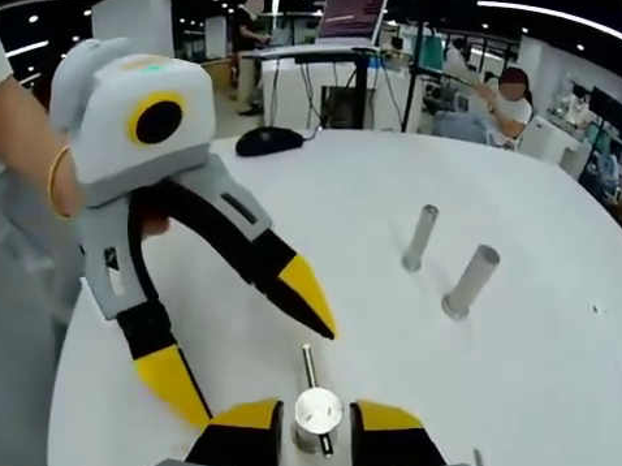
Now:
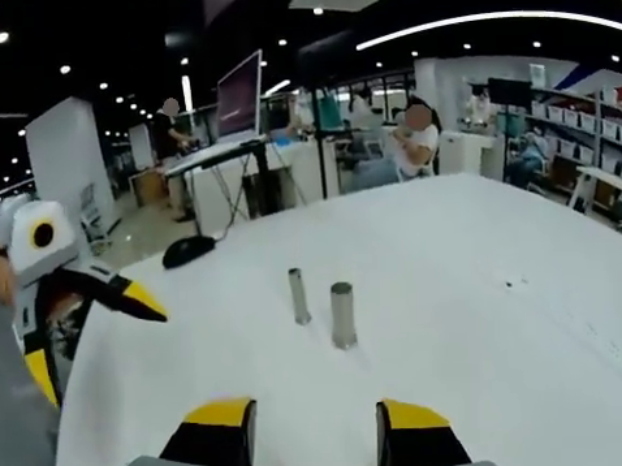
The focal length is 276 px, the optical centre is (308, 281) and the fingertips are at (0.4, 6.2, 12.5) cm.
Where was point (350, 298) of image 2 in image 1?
[493, 269]
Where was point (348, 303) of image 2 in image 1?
[487, 274]
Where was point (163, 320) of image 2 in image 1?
[253, 222]
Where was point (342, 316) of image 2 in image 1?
[471, 284]
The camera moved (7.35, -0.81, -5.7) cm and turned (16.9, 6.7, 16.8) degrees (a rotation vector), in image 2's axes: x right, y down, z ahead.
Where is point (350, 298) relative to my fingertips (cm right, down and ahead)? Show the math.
In image 1: (493, 269)
Lens distortion: too large to triangulate
Estimated depth ≈ 23.4 cm
Right of the camera = (x - centre x) * depth / focal length = (350 - 308) * 23.4 / 276 = 3.6 cm
Down from the camera = (y - centre y) * depth / focal length = (298 - 281) * 23.4 / 276 = 1.4 cm
From the fingertips = (right, down, depth) - fingertips = (3.6, 1.4, 23.4) - (0.4, 6.2, 12.5) = (3.2, -4.8, 10.9) cm
Between the fingers? no
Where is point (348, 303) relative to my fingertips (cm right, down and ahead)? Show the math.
In image 1: (487, 274)
Lens distortion: too large to triangulate
Estimated depth ≈ 23.7 cm
Right of the camera = (x - centre x) * depth / focal length = (348 - 308) * 23.7 / 276 = 3.4 cm
Down from the camera = (y - centre y) * depth / focal length = (303 - 281) * 23.7 / 276 = 1.9 cm
From the fingertips = (right, down, depth) - fingertips = (3.4, 1.9, 23.7) - (0.4, 6.2, 12.5) = (3.0, -4.3, 11.2) cm
Between the fingers? no
